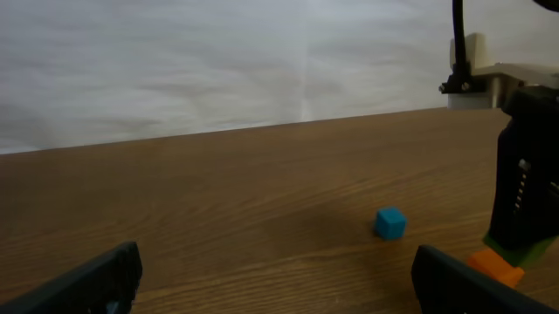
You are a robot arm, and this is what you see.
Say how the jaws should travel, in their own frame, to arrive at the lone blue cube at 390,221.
It's 12.9cm to the right, 14.9cm down and 20.9cm forward in the gripper's frame.

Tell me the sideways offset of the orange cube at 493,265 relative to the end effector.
Close to 18.3cm to the right.

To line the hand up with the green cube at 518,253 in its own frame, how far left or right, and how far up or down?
In the gripper's own frame, pointing the fingers straight at the green cube at 518,253 calls for a shift of 17.1cm to the right and 7.7cm down.

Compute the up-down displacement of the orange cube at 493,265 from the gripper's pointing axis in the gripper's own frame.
11.7cm down.

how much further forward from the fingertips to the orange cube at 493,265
Approx. 11.6cm.

